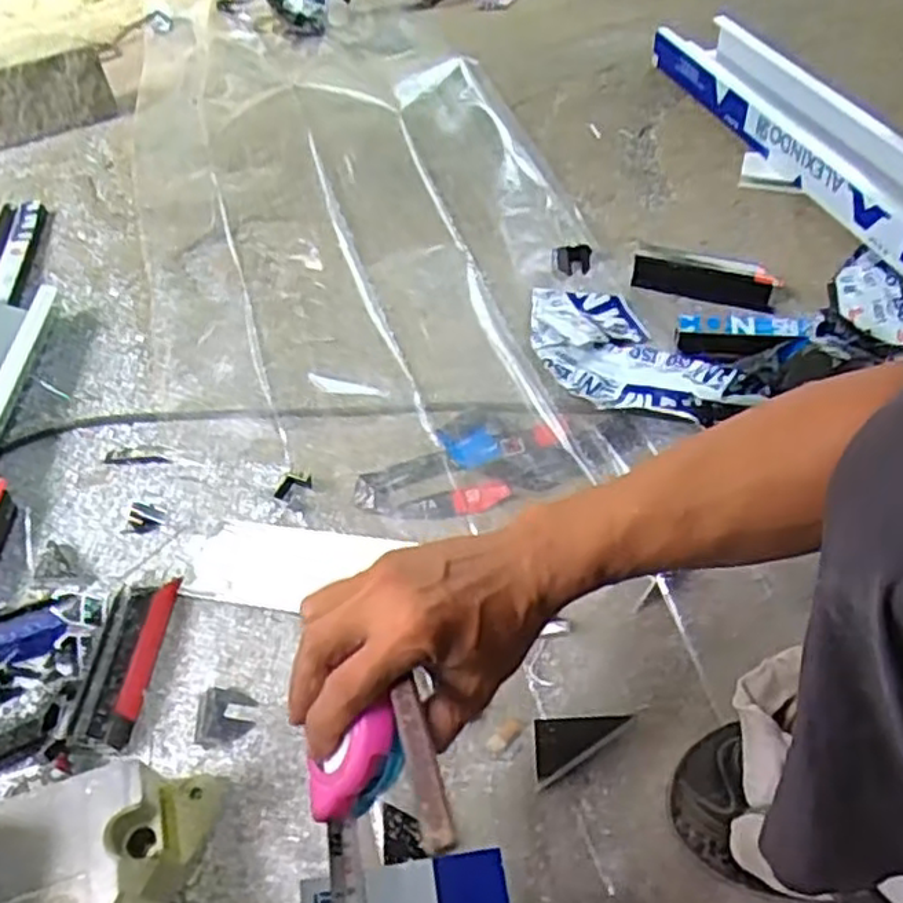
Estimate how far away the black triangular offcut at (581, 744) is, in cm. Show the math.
Endpoints: (534, 721), (632, 721)
Physical size ≈ 6.6 cm
Size in pixels = 632 - 534 = 98 px
Focal length ≈ 830 px
Depth = focal length * physical size / size in pixels = 830 * 6.6 / 98 = 55.9 cm
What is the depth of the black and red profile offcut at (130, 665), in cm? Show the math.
Endpoints: (148, 586), (94, 749)
Physical size ≈ 12.8 cm
Size in pixels = sqrt((148 - 94)^2 + (749 - 586)^2) = 172 px
Depth = focal length * physical size / size in pixels = 830 * 12.8 / 172 = 61.8 cm
